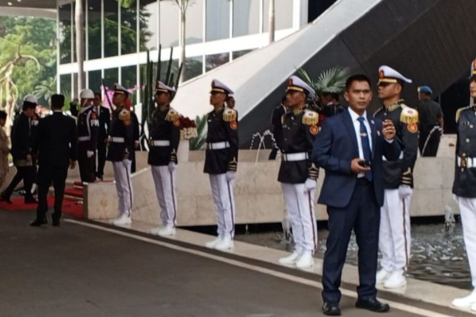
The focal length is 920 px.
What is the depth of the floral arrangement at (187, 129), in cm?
1439.8
